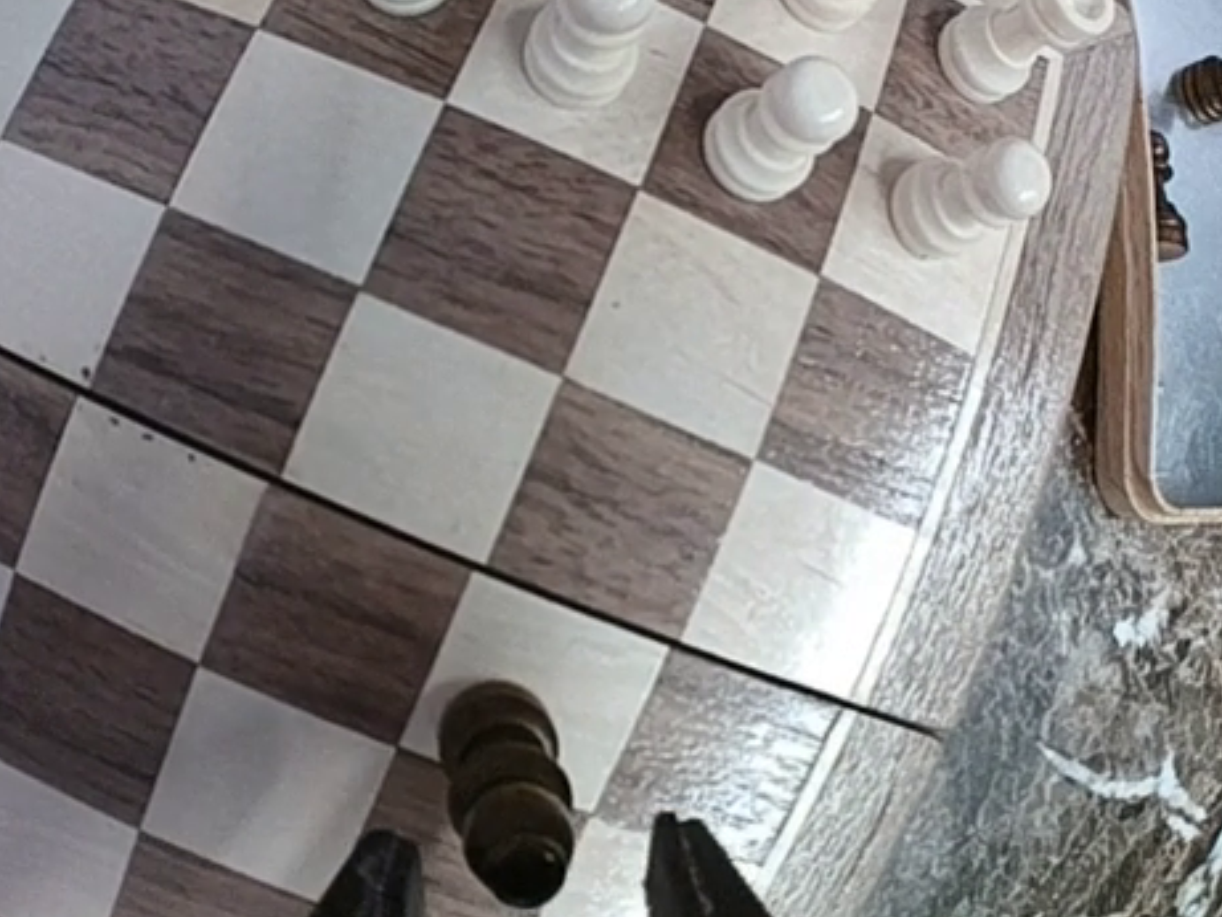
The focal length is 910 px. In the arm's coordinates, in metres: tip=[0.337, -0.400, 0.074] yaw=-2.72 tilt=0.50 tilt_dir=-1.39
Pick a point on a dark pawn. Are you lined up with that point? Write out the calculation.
Dark pawn: pixel (512, 796)
Where the gripper would land: (537, 864)
Offset right in the picture ≈ -0.003 m
Offset up in the picture ≈ 0.009 m
Picture right, in the arm's axes = (cos(yaw), sin(yaw)) = (cos(-2.72), sin(-2.72)) = (-0.912, -0.409)
Picture up, in the arm's axes = (-sin(yaw), cos(yaw)) = (0.409, -0.912)
Move = offset right × picture right + offset up × picture up = -0.003 × (-0.912, -0.409) + 0.009 × (0.409, -0.912) = (0.006, -0.007) m
Goal = tip + move = (0.337, -0.400) + (0.006, -0.007) = (0.343, -0.407) m
Length of the move = √(0.006² + (-0.007)²) = 0.009 m
Lined up (within 0.02 m)? 0.009 < 0.02, so yes
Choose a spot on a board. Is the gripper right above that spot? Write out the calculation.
Board: pixel (181, 314)
Where the gripper would land: (537, 864)
Offset right in the picture ≈ -0.045 m
Offset up in the picture ≈ 0.066 m
Picture right, in the arm's axes = (cos(yaw), sin(yaw)) = (cos(-2.72), sin(-2.72)) = (-0.912, -0.409)
Picture up, in the arm's axes = (-sin(yaw), cos(yaw)) = (0.409, -0.912)
Move = offset right × picture right + offset up × picture up = -0.045 × (-0.912, -0.409) + 0.066 × (0.409, -0.912) = (0.068, -0.042) m
Goal = tip + move = (0.337, -0.400) + (0.068, -0.042) = (0.405, -0.442) m
Length of the move = √(0.068² + (-0.042)²) = 0.080 m
Lined up (within 0.02 m)? 0.080 ≥ 0.02, so no
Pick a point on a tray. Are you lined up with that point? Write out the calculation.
Tray: pixel (1218, 430)
Where the gripper would land: (537, 864)
Offset right in the picture ≈ 0.168 m
Offset up in the picture ≈ 0.045 m
Picture right, in the arm's axes = (cos(yaw), sin(yaw)) = (cos(-2.72), sin(-2.72)) = (-0.912, -0.409)
Picture up, in the arm's axes = (-sin(yaw), cos(yaw)) = (0.409, -0.912)
Move = offset right × picture right + offset up × picture up = 0.168 × (-0.912, -0.409) + 0.045 × (0.409, -0.912) = (-0.135, -0.110) m
Goal = tip + move = (0.337, -0.400) + (-0.135, -0.110) = (0.202, -0.510) m
Length of the move = √((-0.135)² + (-0.110)²) = 0.174 m
Lined up (within 0.02 m)? 0.174 ≥ 0.02, so no
